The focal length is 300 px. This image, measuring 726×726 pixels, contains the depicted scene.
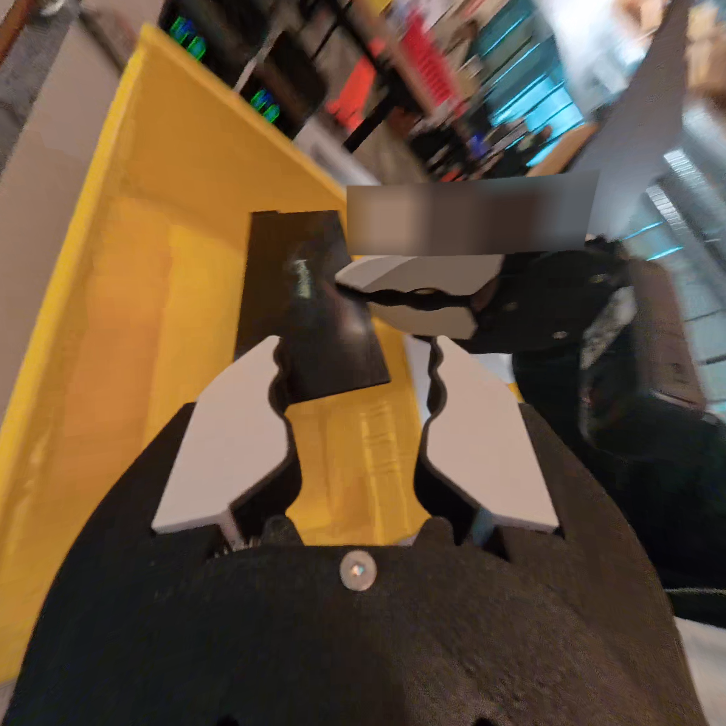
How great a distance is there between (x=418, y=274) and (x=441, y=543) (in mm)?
139

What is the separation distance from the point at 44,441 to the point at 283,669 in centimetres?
18.4

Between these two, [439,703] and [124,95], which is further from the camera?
[124,95]

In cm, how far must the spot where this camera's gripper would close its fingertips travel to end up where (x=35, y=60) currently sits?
33.3

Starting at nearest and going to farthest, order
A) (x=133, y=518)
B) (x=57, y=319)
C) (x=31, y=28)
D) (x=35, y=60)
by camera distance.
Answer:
(x=133, y=518) < (x=57, y=319) < (x=35, y=60) < (x=31, y=28)

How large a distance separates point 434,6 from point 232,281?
2279mm

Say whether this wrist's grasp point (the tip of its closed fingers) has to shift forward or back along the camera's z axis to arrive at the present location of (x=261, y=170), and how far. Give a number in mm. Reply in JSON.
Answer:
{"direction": "forward", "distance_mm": 101}

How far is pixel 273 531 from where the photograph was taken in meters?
0.058

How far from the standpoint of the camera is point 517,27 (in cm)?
487.9

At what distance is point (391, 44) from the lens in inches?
50.02

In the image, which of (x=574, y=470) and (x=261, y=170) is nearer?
(x=574, y=470)

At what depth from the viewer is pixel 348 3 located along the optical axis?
4.155 feet

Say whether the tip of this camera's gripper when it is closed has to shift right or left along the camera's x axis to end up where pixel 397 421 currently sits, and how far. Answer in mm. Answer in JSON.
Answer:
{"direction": "right", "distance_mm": 30}

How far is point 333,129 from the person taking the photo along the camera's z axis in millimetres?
2513

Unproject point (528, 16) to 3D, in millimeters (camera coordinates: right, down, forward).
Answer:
(2684, -5615, 4930)

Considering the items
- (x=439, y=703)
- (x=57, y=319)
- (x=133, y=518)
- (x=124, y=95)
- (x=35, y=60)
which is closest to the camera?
(x=439, y=703)

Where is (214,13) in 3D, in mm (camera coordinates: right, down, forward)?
(-157, -370, 322)

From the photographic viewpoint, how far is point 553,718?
3.7 centimetres

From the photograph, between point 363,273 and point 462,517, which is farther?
point 363,273

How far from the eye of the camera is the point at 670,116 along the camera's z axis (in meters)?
0.540

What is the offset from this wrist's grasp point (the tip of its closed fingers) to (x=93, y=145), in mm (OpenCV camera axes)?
(-201, -154, 85)

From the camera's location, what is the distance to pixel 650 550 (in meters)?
0.358

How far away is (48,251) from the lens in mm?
185

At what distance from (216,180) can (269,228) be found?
9.4 centimetres

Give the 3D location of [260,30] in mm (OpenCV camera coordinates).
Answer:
(-116, -377, 345)

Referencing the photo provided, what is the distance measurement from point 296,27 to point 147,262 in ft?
12.821

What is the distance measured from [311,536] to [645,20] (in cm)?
836.8
